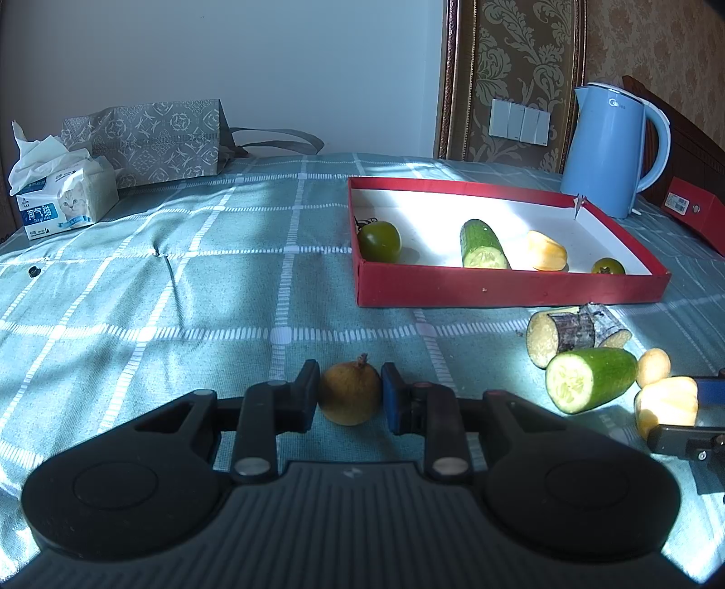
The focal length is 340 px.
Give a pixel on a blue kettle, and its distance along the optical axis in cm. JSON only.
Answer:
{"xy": [610, 150], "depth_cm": 41.5}

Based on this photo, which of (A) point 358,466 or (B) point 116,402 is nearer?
(A) point 358,466

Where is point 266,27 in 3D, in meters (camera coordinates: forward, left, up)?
(0.549, 0.182, 0.557)

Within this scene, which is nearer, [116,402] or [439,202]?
[116,402]

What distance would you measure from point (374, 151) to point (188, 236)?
53.5 cm

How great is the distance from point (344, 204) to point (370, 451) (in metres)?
0.289

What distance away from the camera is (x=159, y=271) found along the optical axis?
0.810 feet

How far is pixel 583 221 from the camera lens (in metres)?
0.365

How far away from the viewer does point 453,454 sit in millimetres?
64

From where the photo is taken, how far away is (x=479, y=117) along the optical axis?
0.650 meters

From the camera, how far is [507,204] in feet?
1.221

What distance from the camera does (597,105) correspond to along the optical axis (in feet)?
1.312

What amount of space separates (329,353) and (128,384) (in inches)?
4.67

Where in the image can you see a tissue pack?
[64, 200]

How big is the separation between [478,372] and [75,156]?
19.40 inches

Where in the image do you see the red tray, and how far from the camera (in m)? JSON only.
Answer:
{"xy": [508, 288], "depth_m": 0.212}

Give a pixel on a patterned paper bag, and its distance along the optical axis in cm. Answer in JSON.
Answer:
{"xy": [150, 141], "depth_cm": 40.7}

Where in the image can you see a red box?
(693, 213)

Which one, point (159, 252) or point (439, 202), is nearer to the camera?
point (159, 252)

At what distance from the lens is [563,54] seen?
0.561 m

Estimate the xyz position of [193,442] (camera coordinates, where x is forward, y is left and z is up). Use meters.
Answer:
(0.066, 0.036, -0.036)

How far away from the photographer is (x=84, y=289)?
0.220 m

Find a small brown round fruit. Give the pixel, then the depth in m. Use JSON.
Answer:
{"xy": [349, 395], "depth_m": 0.132}
